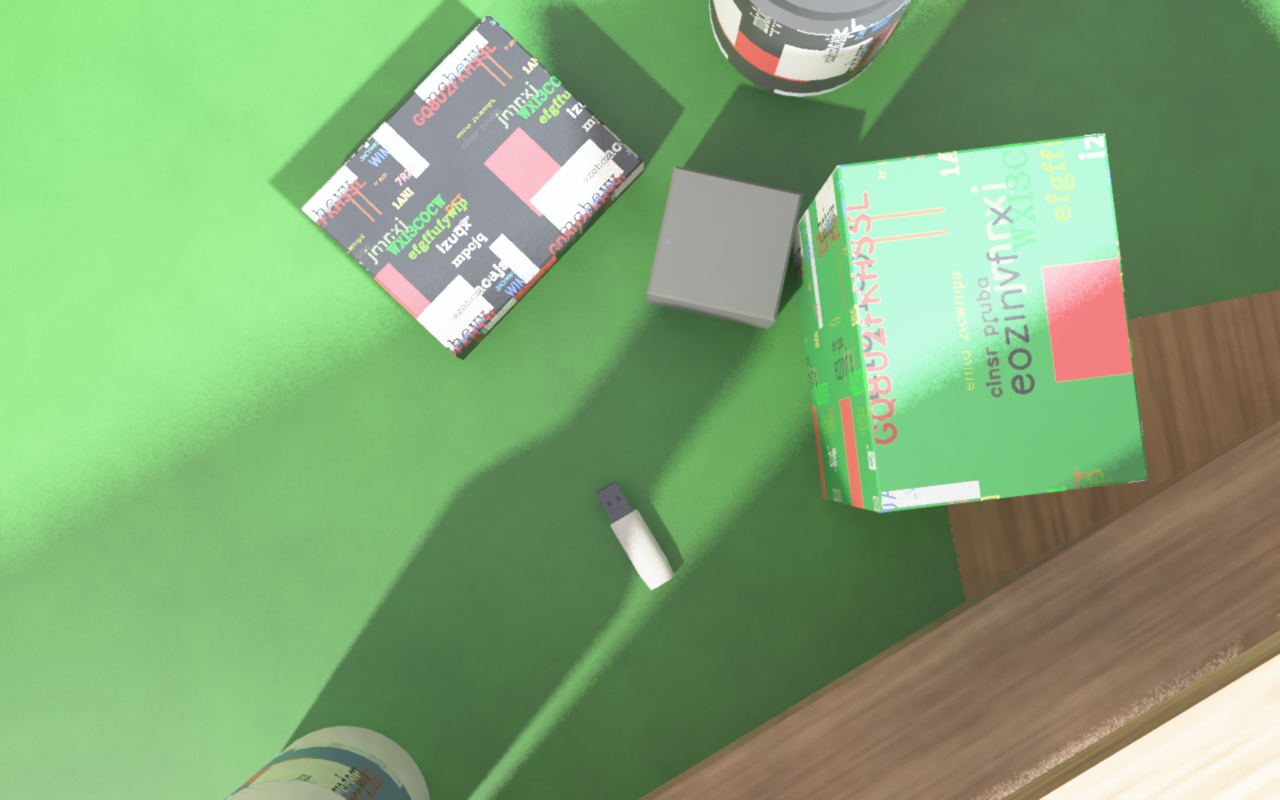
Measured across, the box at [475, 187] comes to 9.0 centimeters.
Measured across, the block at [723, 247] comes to 4.2 centimeters.
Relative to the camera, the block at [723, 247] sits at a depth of 65.6 centimeters.
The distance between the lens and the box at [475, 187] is 67.2 centimeters.
